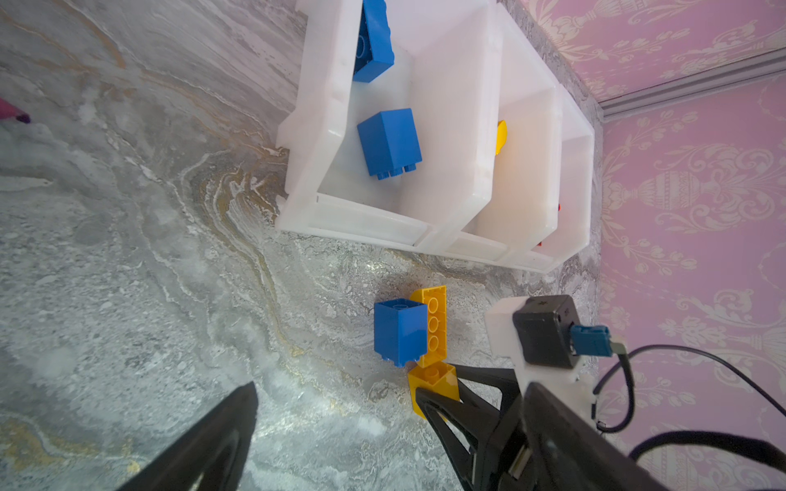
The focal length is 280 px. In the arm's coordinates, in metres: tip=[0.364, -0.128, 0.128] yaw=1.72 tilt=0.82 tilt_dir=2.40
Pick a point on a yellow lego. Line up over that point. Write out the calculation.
Yellow lego: pixel (432, 297)
Spot straight below the gripper: (278, 324)
Gap right in the image ≈ 0.131 m
Gap up in the image ≈ 0.004 m
Image right, in the arm's axes = (cos(yaw), sin(yaw)) = (cos(1.72), sin(1.72)) = (-0.149, 0.989)
Image up, in the arm's axes = (-sin(yaw), cos(yaw)) = (-0.989, -0.149)
Move = gap right × image right + gap up × image up = 0.131 × (-0.149, 0.989) + 0.004 × (-0.989, -0.149) = (-0.023, 0.129) m
New position = tip + move = (0.364, -0.128) + (-0.023, 0.129) = (0.341, 0.001) m
Length of the move = √((-0.023)² + 0.129²) = 0.131 m
Lined up to begin with (within 0.02 m)? 0.131 ≥ 0.02, so no
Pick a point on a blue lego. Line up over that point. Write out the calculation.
Blue lego: pixel (399, 316)
Spot straight below the gripper: (278, 324)
Gap right in the image ≈ 0.079 m
Gap up in the image ≈ -0.002 m
Image right, in the arm's axes = (cos(yaw), sin(yaw)) = (cos(1.72), sin(1.72)) = (-0.149, 0.989)
Image up, in the arm's axes = (-sin(yaw), cos(yaw)) = (-0.989, -0.149)
Move = gap right × image right + gap up × image up = 0.079 × (-0.149, 0.989) + (-0.002) × (-0.989, -0.149) = (-0.010, 0.078) m
New position = tip + move = (0.364, -0.128) + (-0.010, 0.078) = (0.354, -0.050) m
Length of the move = √((-0.010)² + 0.078²) = 0.079 m
Lined up to begin with (within 0.02 m)? 0.079 ≥ 0.02, so no
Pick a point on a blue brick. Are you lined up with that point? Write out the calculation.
Blue brick: pixel (375, 57)
Spot straight below the gripper: (278, 324)
Gap right in the image ≈ 0.053 m
Gap up in the image ≈ 0.171 m
Image right, in the arm's axes = (cos(yaw), sin(yaw)) = (cos(1.72), sin(1.72)) = (-0.149, 0.989)
Image up, in the arm's axes = (-sin(yaw), cos(yaw)) = (-0.989, -0.149)
Move = gap right × image right + gap up × image up = 0.053 × (-0.149, 0.989) + 0.171 × (-0.989, -0.149) = (-0.177, 0.027) m
New position = tip + move = (0.364, -0.128) + (-0.177, 0.027) = (0.187, -0.101) m
Length of the move = √((-0.177)² + 0.027²) = 0.179 m
Lined up (within 0.02 m)? 0.179 ≥ 0.02, so no
